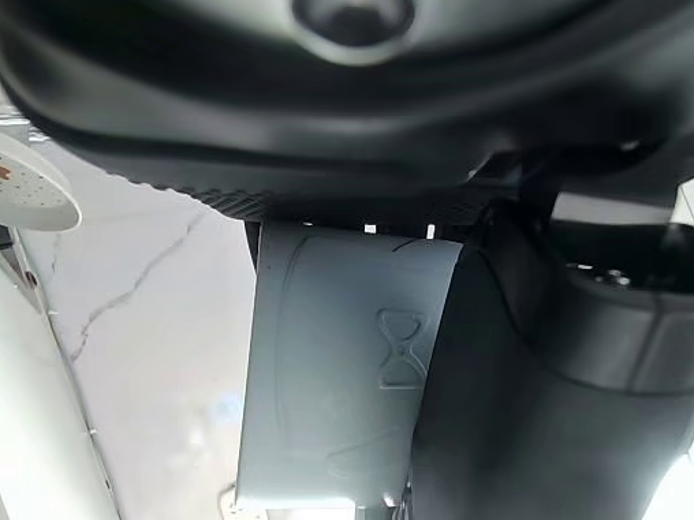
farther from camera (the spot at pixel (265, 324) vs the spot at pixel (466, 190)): the spot at pixel (265, 324)
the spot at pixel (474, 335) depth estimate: 0.07 meters
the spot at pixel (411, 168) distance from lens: 0.06 meters
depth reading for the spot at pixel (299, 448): 0.09 meters
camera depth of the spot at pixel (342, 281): 0.10 meters
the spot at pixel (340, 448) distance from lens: 0.09 meters
